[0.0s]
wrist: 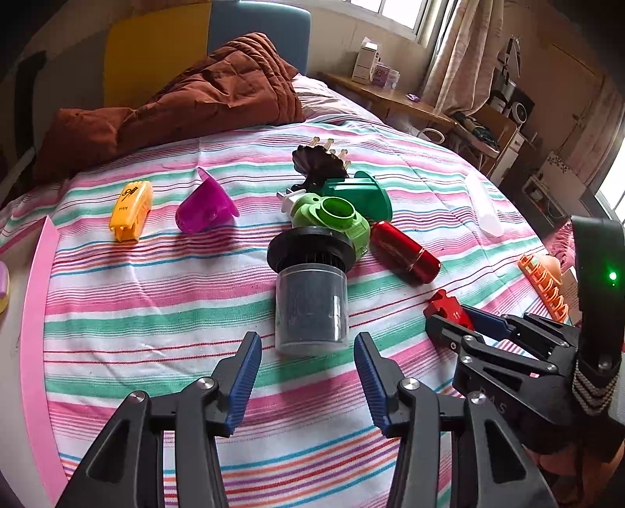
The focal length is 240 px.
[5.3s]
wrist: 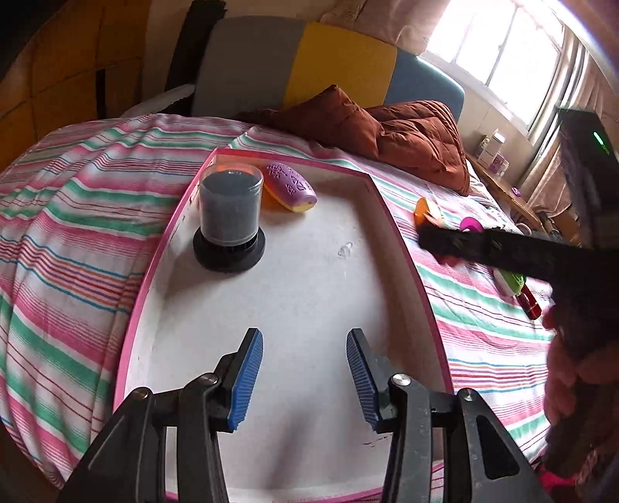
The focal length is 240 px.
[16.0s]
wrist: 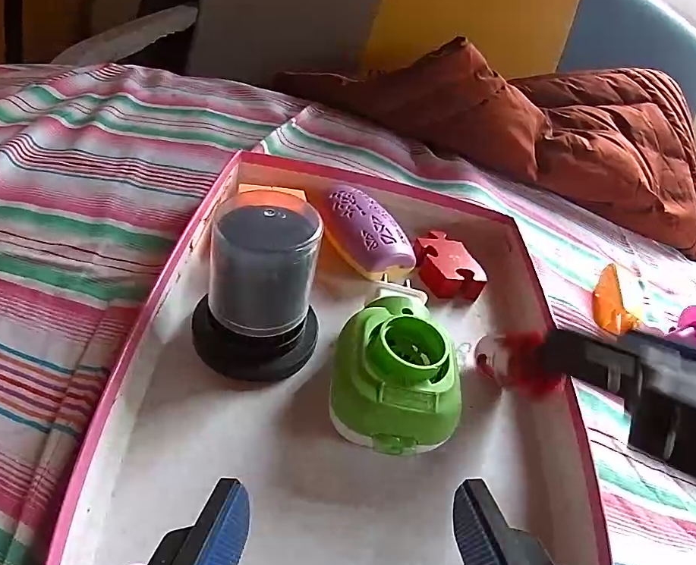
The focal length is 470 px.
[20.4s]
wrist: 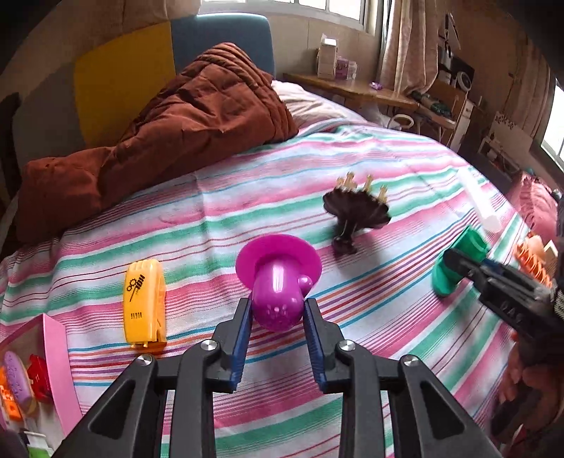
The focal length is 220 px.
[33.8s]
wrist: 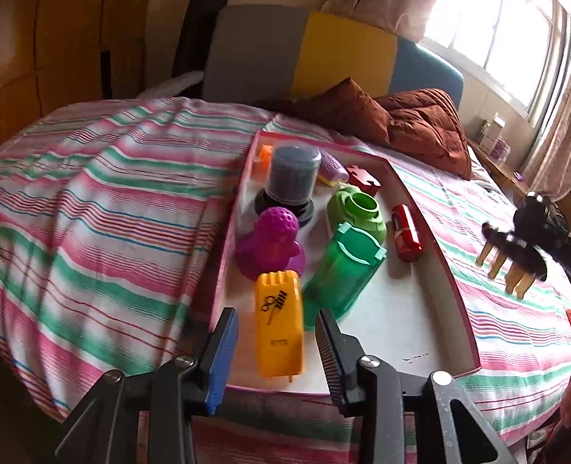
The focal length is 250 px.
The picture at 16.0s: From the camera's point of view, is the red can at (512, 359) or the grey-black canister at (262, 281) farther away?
the red can

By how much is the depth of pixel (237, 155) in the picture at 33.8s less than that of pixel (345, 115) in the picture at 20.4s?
4.0 inches

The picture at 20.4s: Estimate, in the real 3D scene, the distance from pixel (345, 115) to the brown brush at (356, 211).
14.6 inches

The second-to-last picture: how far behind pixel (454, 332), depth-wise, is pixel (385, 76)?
33.1 inches

